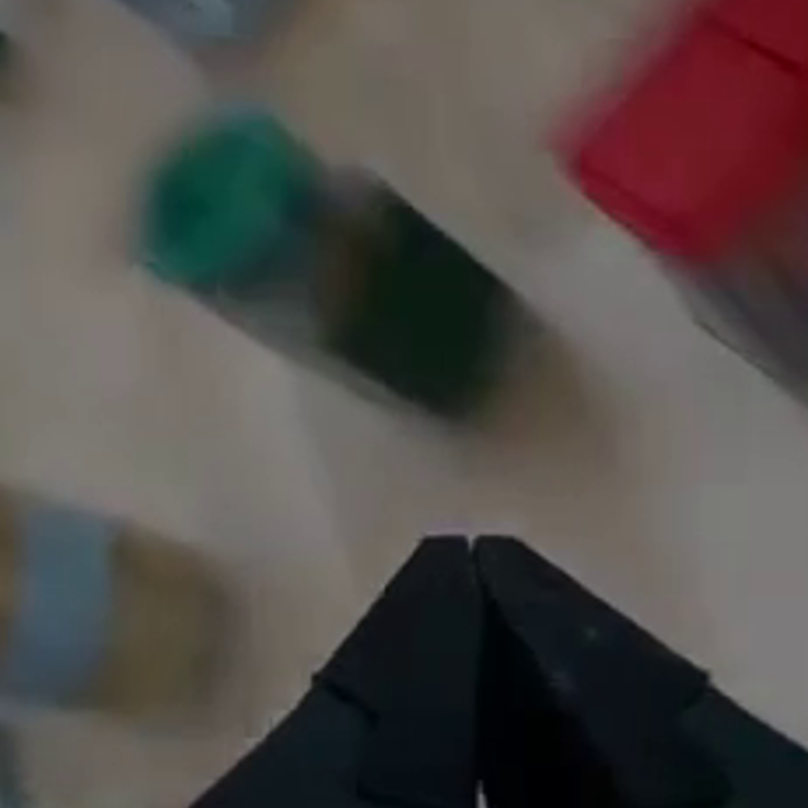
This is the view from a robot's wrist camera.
From the image, the width of the green-lidded jar located at (281, 236) is estimated at 5 centimeters.
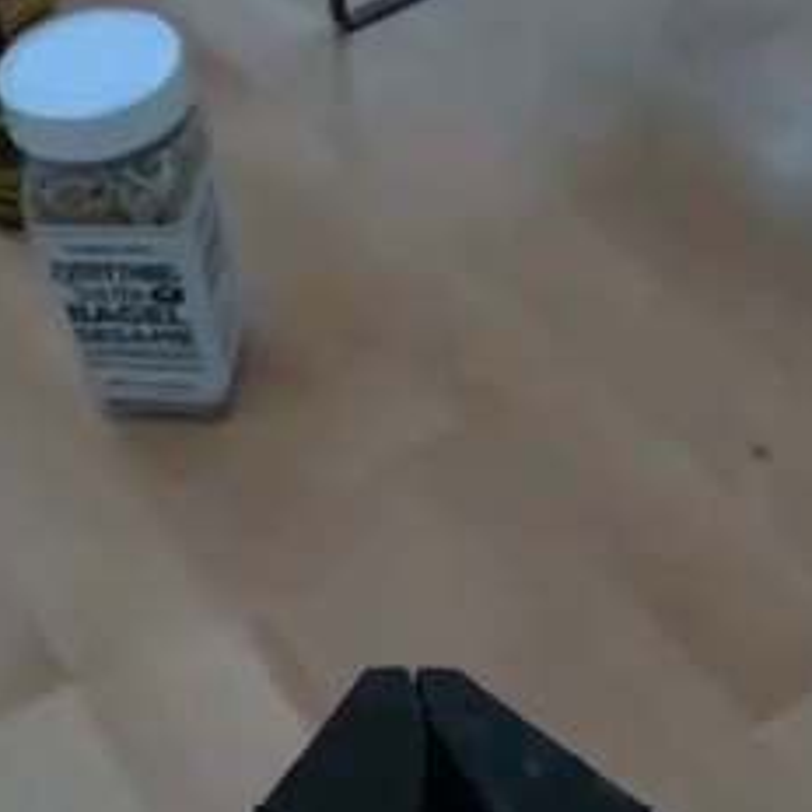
From the image, the width of the white-lidded jar located at (92, 78) is estimated at 5 centimeters.
